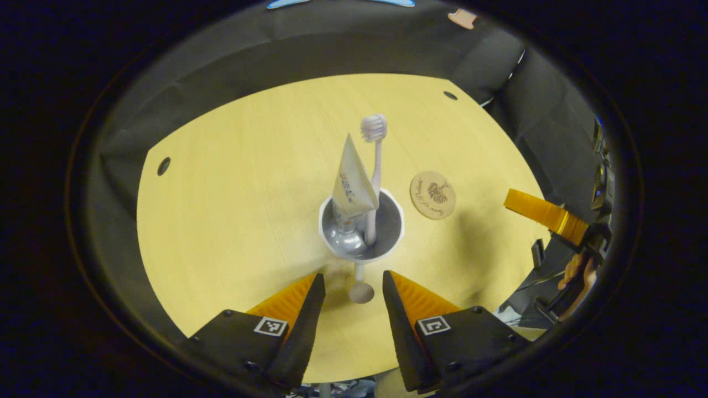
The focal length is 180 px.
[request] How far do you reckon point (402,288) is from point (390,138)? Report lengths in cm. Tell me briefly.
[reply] Close to 31.9 cm.
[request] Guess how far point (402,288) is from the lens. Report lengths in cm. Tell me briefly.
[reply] Close to 11.4 cm.
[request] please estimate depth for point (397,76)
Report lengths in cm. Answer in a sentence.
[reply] That's 46.7 cm.
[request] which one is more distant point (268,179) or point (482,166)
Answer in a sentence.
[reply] I think point (482,166).
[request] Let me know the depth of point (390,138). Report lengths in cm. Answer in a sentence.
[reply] Point (390,138) sits about 33.9 cm away.
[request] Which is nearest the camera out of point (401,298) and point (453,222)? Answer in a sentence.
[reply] That's point (401,298).
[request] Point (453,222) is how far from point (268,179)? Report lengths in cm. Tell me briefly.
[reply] Estimated: 34.4 cm.
